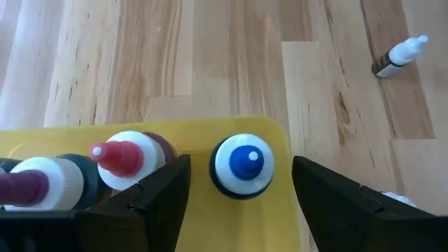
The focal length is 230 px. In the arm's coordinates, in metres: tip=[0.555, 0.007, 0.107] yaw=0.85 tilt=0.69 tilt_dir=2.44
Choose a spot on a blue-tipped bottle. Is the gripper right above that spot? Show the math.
Blue-tipped bottle: pixel (243, 164)
Spot straight below the gripper: (246, 167)
Gap right in the image: about -0.002 m
Gap up in the image: about -0.002 m
Image right, in the arm's axes = (cos(yaw), sin(yaw)) = (cos(0.85), sin(0.85)) = (0.660, 0.751)
Image up, in the arm's axes = (-sin(yaw), cos(yaw)) = (-0.751, 0.660)
Move = gap right * image right + gap up * image up = -0.002 * (0.660, 0.751) + (-0.002) * (-0.751, 0.660) = (0.000, -0.003) m
Goal = tip + move = (0.555, 0.007) + (0.000, -0.003) = (0.555, 0.004) m
Distance to move = sqrt(0.000^2 + (-0.003)^2) = 0.003 m
Lined up (within 0.02 m)? 0.003 < 0.02, so yes
